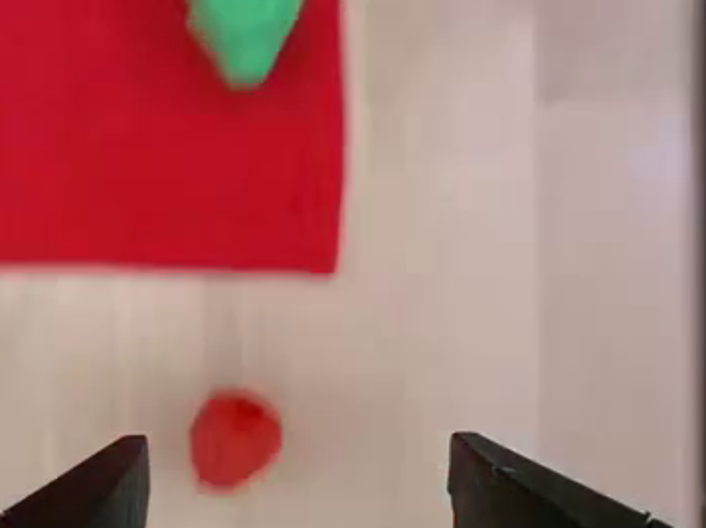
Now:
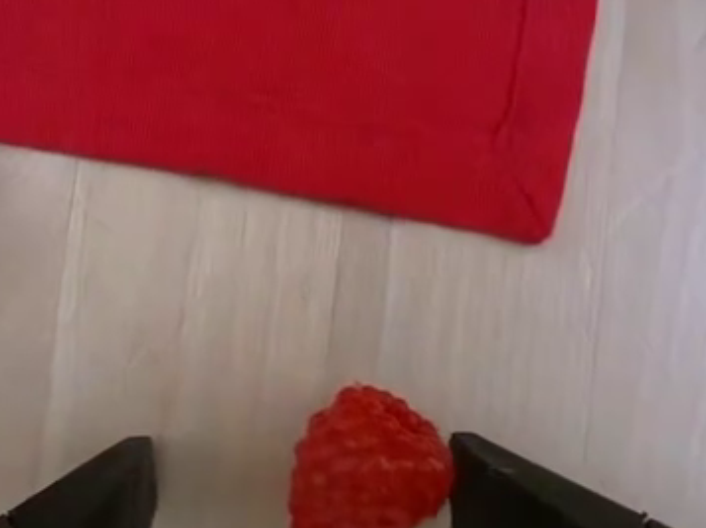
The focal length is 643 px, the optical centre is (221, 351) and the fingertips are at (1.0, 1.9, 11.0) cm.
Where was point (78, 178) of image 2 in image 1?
[33, 284]
